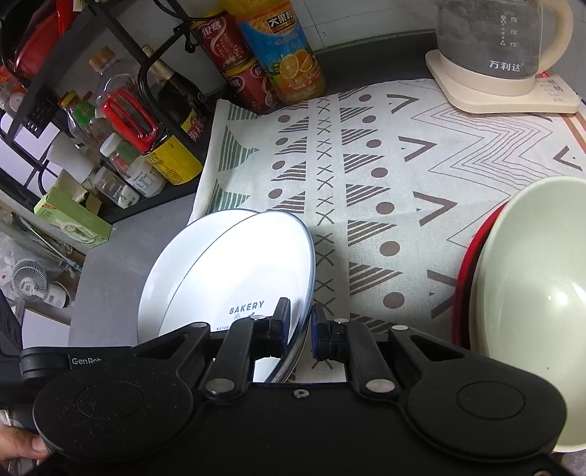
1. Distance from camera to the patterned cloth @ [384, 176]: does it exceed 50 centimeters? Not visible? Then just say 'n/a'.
no
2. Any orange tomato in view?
no
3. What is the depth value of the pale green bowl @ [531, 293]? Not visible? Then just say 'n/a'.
15 centimeters
